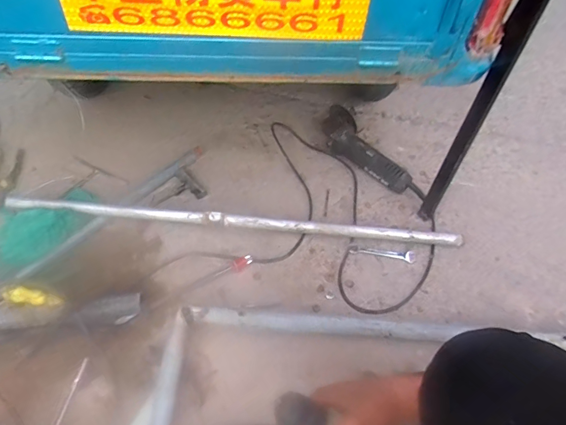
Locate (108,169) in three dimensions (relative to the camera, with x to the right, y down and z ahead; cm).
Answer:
(-43.1, -10.7, 98.0)

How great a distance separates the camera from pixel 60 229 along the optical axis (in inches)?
30.53

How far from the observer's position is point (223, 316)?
0.69m

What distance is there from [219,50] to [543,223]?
2.845 ft

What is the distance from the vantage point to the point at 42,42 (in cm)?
54.6

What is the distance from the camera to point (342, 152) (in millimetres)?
1027

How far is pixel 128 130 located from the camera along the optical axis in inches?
41.54

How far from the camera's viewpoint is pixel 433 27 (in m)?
0.57

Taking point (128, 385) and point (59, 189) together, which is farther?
point (59, 189)

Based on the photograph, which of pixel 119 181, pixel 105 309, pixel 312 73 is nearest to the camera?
pixel 312 73

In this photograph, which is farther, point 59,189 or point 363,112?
point 363,112

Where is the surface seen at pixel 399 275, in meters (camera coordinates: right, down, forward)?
(0.245, 0.132, 0.832)

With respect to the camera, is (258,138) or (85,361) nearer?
(85,361)

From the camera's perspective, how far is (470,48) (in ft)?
1.97

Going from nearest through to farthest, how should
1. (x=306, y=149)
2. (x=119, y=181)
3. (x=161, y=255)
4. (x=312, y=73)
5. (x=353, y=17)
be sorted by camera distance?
(x=353, y=17), (x=312, y=73), (x=161, y=255), (x=119, y=181), (x=306, y=149)

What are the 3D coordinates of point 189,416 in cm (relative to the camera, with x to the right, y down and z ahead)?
(-15.0, 32.7, 63.7)

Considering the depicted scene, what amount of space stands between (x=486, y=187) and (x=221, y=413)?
0.82 m

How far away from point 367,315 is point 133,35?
0.61 metres

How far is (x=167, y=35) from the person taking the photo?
0.56 m

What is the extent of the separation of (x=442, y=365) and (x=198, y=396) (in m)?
0.45

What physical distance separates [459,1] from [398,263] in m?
0.50

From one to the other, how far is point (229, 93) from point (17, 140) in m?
0.58

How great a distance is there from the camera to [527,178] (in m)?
1.08
